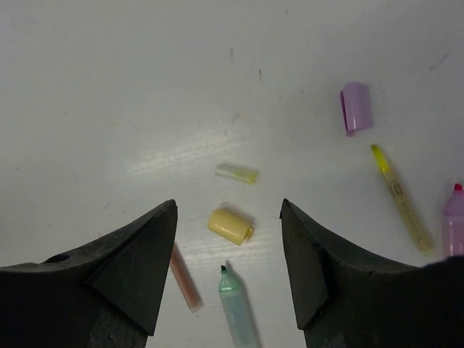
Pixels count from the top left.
Q: If a cloth is pulled across the picture starting from the right edge, which gets covered first: the yellow pen cap at 226,225 or the purple cap at 355,92?
A: the purple cap
Q: Does nudging the yellow pen cap at 226,225 on its left side, as the camera sees it, move it farther or closer, relative to the purple cap at 355,92?
A: closer
Q: If the items were numbered upward starting from the bottom of the picture, which of the yellow pen cap at 226,225 or the purple cap at 355,92 gets the smaller number?
A: the yellow pen cap
